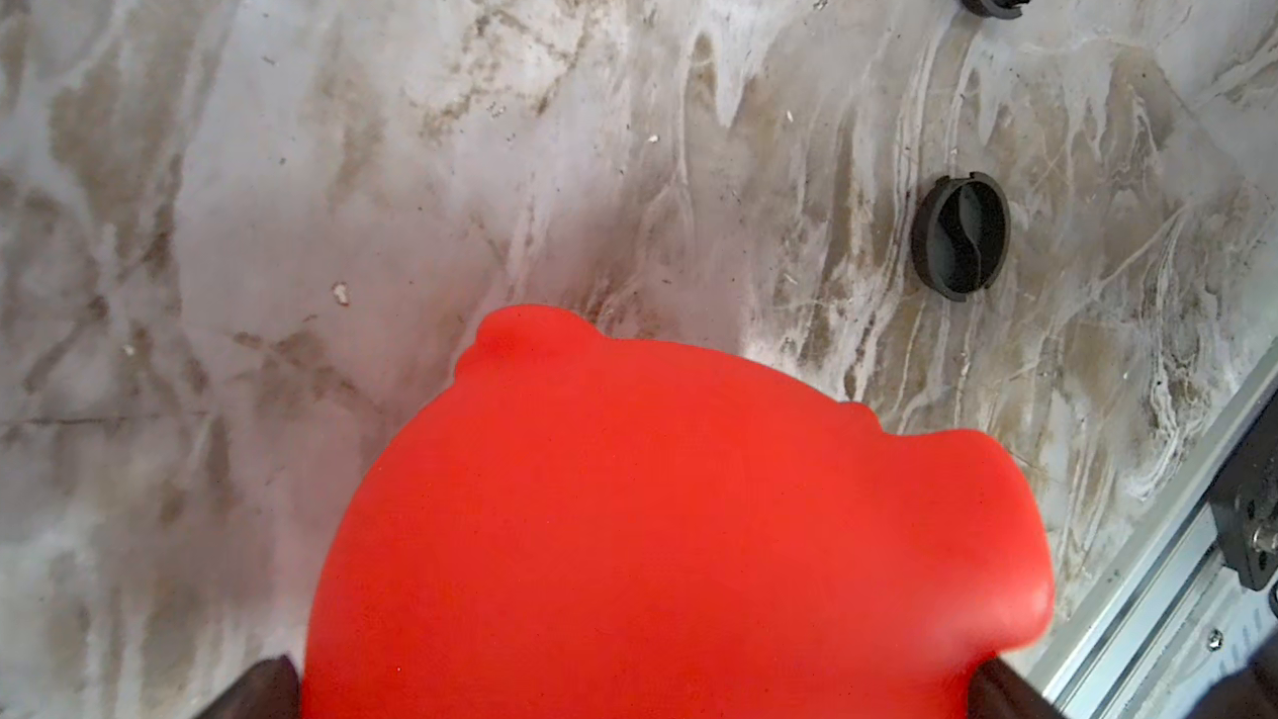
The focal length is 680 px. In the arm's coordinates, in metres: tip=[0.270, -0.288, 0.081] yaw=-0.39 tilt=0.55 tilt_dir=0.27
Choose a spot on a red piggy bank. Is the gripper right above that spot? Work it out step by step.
Red piggy bank: at (667, 598)
Spot straight below the gripper: (632, 690)
Offset right in the image ≈ -0.002 m
Offset up in the image ≈ 0.021 m
Image right, in the arm's axes = (cos(yaw), sin(yaw)) = (cos(-0.39), sin(-0.39)) = (0.925, -0.380)
Image up, in the arm's axes = (-sin(yaw), cos(yaw)) = (0.380, 0.925)
Move = offset right × image right + offset up × image up = -0.002 × (0.925, -0.380) + 0.021 × (0.380, 0.925) = (0.006, 0.020) m
Target = tip + move = (0.270, -0.288) + (0.006, 0.020) = (0.276, -0.268) m
Distance to move = √(0.006² + 0.020²) = 0.021 m
Lined up (within 0.02 m)? 0.021 ≥ 0.02, so no
